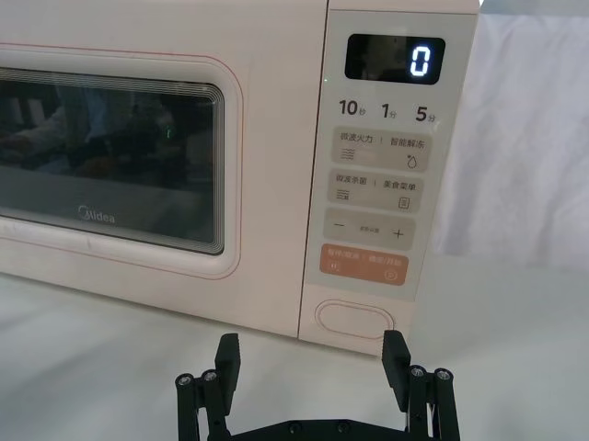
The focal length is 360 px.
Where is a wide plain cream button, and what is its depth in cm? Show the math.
Location: (353, 319)
Edges: (315, 312), (392, 327)
Size in the image = sqrt((392 - 315)**2 + (327 - 312)**2) = 78 px
Real size ~ 5.6 cm
Distance = focal length * real size / size in the image = 360 * 5.6 / 78 = 25.8 cm
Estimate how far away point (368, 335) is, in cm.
26.4
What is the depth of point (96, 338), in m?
0.284
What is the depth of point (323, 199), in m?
0.237
